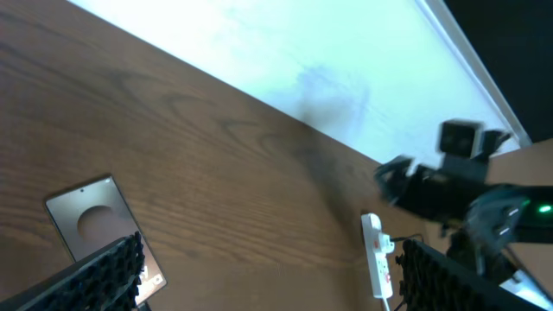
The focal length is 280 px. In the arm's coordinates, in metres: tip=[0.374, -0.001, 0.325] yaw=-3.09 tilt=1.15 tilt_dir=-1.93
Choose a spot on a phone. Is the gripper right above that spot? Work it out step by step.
Phone: at (91, 215)
Going straight down, the gripper lands at: (73, 298)
Gap right in the picture ≈ -0.013 m (measured parallel to the ground, though from here the point appears right of the landing spot)
Gap up in the picture ≈ 0.090 m
Picture right, in the arm's axes = (cos(yaw), sin(yaw)) = (cos(-3.09), sin(-3.09)) = (-0.999, -0.052)
Picture up, in the arm's axes = (-sin(yaw), cos(yaw)) = (0.052, -0.999)
Move = gap right × picture right + gap up × picture up = -0.013 × (-0.999, -0.052) + 0.090 × (0.052, -0.999) = (0.018, -0.089) m
Goal = tip + move = (0.374, -0.001) + (0.018, -0.089) = (0.392, -0.090) m
Distance to move = √(0.018² + (-0.089)²) = 0.091 m
Lined up (within 0.02 m)? 0.091 ≥ 0.02, so no
